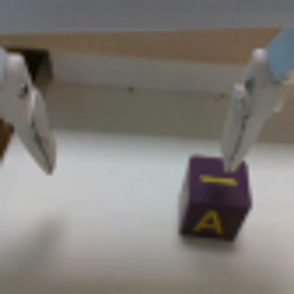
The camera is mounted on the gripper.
- the purple block grasp width: 37 mm.
- range to the purple block: 194 mm.
